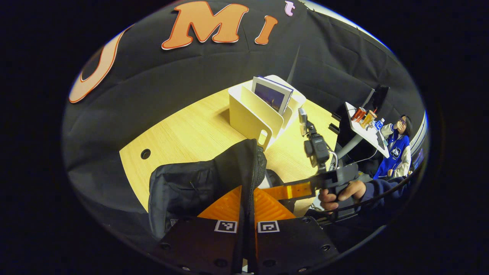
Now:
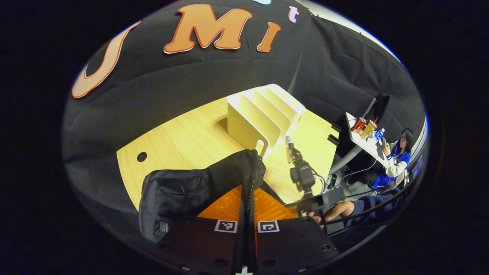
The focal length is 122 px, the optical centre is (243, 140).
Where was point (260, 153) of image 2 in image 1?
[264, 143]
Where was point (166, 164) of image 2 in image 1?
[171, 159]
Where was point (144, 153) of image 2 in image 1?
[148, 150]
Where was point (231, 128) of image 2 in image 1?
[233, 119]
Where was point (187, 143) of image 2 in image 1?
[190, 136]
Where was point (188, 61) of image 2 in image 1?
[186, 56]
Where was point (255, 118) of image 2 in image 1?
[257, 109]
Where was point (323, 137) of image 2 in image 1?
[324, 126]
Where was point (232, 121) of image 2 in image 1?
[234, 112]
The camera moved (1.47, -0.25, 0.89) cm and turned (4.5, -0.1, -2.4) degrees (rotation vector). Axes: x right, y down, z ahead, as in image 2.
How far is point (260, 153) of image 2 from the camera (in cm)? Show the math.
Match in image 1: (264, 143)
Lens distortion: small
With the camera's turn undone = (264, 143) rotated by (-4.5, 0.1, 2.4) degrees = (264, 154)
Disparity in x = 264 - 260 = 4 px, too small to triangulate
Estimated depth ≈ 46.4 cm
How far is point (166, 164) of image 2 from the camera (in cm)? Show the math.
Match in image 1: (171, 159)
Lens distortion: too large to triangulate
Estimated depth ≈ 41.4 cm
